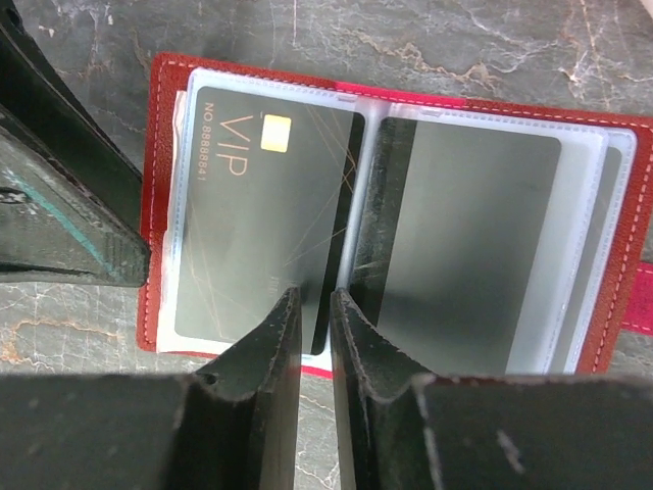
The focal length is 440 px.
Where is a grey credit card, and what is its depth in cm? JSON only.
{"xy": [275, 147], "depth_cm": 15.4}
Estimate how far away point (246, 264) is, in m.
0.162
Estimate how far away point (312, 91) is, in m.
0.149
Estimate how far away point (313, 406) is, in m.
0.170
